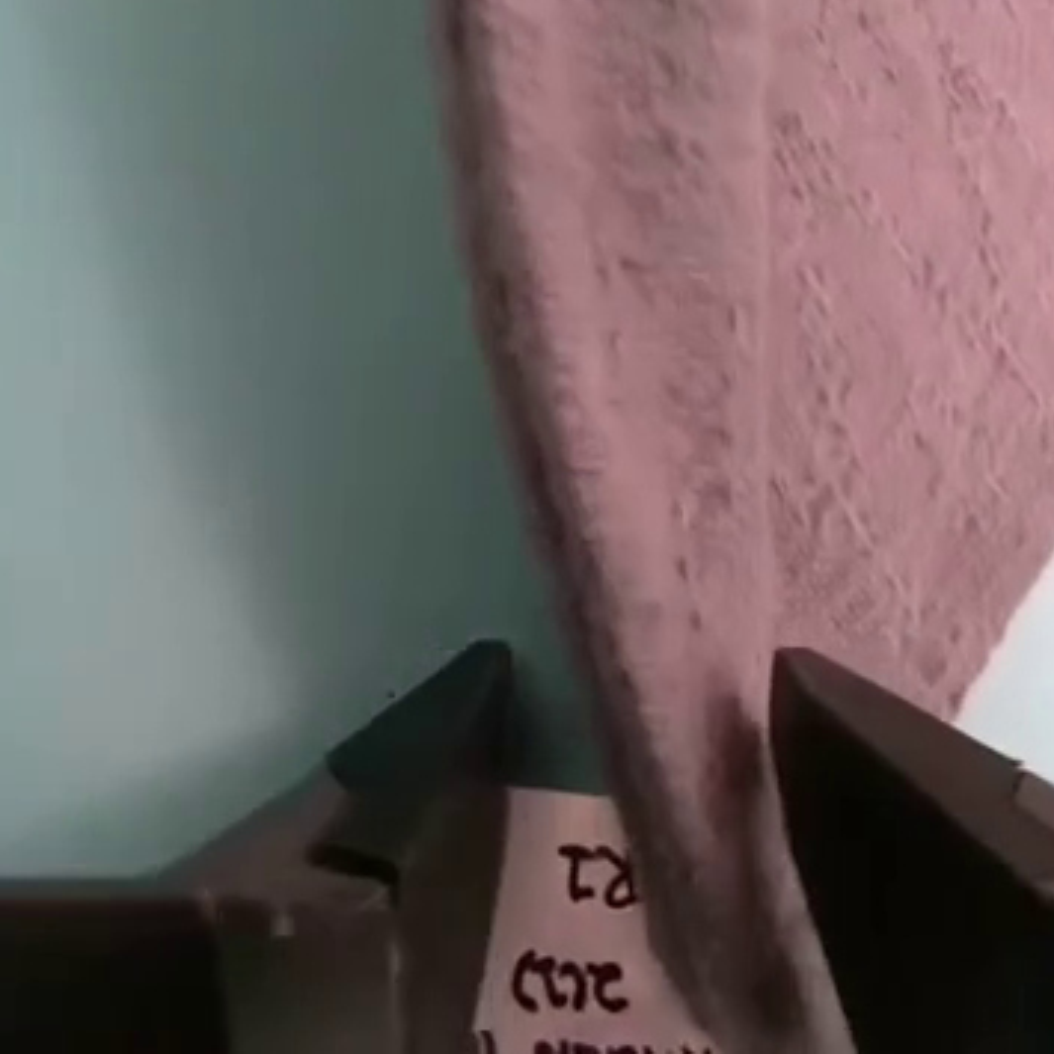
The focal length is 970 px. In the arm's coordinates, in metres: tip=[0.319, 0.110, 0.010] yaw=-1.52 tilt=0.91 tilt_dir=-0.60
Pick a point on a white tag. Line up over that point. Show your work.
White tag: pixel (583, 907)
Where the gripper would land: (643, 687)
Error right in the image ≈ -0.008 m
Error up in the image ≈ -0.023 m
Image right, in the arm's axes = (cos(yaw), sin(yaw)) = (cos(-1.52), sin(-1.52)) = (0.051, -0.999)
Image up, in the arm's axes = (-sin(yaw), cos(yaw)) = (0.999, 0.051)
Move = error right * image right + error up * image up = -0.008 * (0.051, -0.999) + (-0.023) * (0.999, 0.051) = (-0.023, 0.007) m
Target = tip + move = (0.319, 0.110) + (-0.023, 0.007) = (0.296, 0.117) m
Length of the move = sqrt((-0.023)^2 + 0.007^2) = 0.024 m
Lined up before moving (within 0.02 m)? 0.024 >= 0.02, so no
